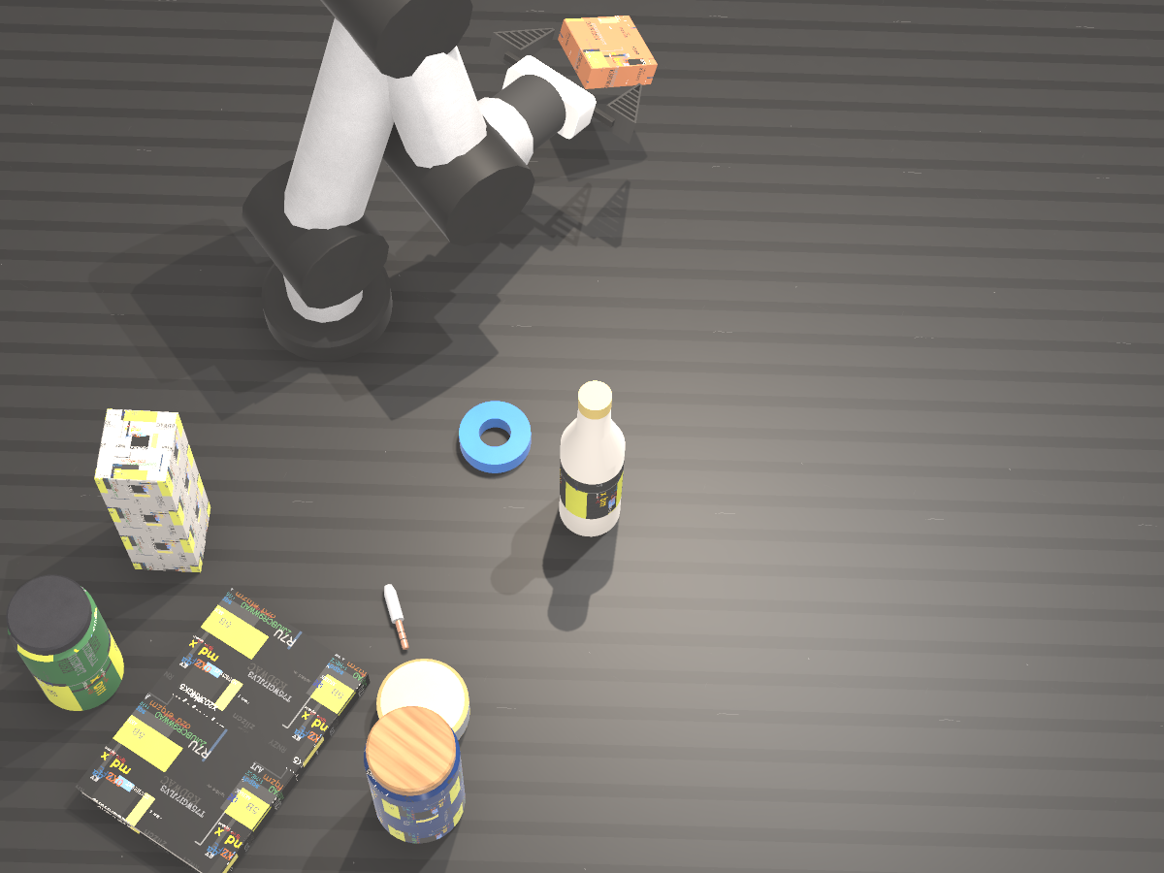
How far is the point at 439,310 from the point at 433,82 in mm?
361

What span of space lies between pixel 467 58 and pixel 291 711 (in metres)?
0.79

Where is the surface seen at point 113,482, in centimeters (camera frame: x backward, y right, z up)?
(-172.8, -41.2, -4.1)

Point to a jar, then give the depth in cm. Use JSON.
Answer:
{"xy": [64, 642], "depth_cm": 169.9}

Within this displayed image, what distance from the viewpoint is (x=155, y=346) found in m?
2.01

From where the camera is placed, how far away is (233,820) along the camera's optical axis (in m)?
1.76

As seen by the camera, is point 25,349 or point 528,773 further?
point 25,349

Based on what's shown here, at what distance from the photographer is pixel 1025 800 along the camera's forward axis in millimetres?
1804

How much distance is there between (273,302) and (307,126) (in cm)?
25.9

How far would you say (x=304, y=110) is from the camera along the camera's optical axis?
2.15 m

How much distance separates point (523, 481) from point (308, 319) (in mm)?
276

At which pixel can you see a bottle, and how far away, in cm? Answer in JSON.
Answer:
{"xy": [592, 465], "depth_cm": 179.2}

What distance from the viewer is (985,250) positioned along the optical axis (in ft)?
6.84

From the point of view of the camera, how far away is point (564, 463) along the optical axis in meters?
1.82

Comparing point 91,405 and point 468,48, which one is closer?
point 91,405

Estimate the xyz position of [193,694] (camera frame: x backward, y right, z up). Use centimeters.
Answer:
(-181.3, -35.9, -23.8)

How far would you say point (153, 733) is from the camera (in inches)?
70.65

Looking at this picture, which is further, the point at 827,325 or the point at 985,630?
the point at 827,325

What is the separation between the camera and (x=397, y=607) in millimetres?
1870
